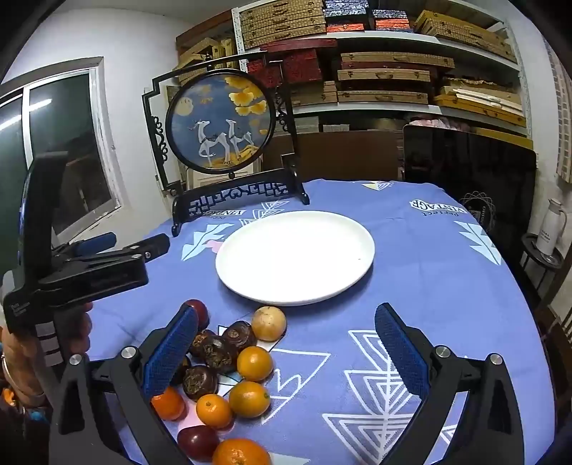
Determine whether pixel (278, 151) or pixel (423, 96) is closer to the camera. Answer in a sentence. It's pixel (423, 96).
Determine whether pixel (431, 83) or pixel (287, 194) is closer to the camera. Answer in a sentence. It's pixel (287, 194).
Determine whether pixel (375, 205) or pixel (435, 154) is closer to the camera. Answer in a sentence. It's pixel (375, 205).
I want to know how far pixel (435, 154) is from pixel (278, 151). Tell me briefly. ~0.923 m
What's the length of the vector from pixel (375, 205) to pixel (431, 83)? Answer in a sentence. That's roughly 1.083 m.
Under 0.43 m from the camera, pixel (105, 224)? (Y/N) N
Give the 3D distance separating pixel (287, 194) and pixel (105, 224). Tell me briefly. About 1.193 m apart.
